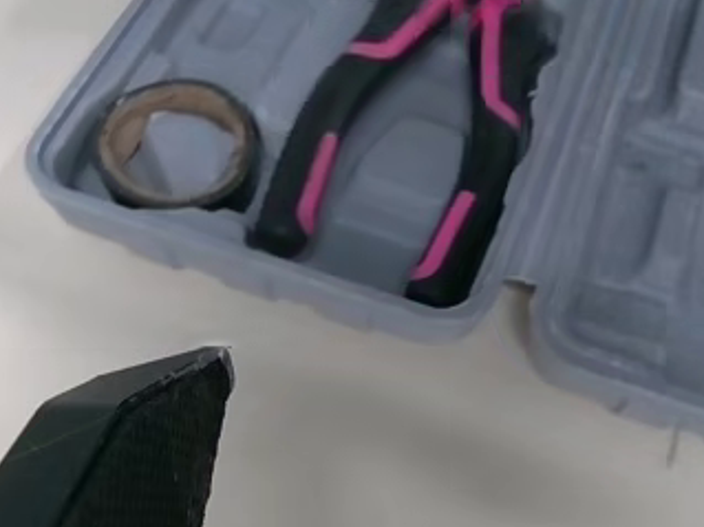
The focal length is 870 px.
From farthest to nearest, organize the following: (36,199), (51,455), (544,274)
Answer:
(36,199) → (544,274) → (51,455)

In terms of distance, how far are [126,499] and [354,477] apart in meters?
0.128

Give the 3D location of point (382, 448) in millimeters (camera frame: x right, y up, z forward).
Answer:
(7, -43, 200)

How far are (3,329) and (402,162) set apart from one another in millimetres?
108

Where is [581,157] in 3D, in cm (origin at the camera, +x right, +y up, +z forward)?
(6.1, 2.8, 22.6)

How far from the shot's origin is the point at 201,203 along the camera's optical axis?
0.736 feet

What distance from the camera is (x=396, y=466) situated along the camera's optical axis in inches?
7.79

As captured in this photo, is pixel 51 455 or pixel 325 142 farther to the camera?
pixel 325 142

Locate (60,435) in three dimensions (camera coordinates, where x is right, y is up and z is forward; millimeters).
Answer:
(-24, -14, 73)

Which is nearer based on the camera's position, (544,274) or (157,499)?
(157,499)

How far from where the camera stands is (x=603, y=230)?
0.222 meters

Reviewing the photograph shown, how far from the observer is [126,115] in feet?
0.782

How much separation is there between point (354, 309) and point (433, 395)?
0.028m

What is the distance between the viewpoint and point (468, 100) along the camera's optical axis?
0.814ft

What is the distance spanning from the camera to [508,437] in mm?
201

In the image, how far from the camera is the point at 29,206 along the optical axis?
237mm

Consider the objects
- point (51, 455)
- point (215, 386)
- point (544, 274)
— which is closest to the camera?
point (51, 455)

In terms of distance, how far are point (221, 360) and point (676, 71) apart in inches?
7.76

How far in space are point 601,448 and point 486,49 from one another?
4.52 inches

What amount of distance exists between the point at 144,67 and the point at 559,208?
12.1 centimetres

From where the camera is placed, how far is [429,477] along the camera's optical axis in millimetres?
196

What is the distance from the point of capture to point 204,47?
0.257m

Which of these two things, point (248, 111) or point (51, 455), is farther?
point (248, 111)
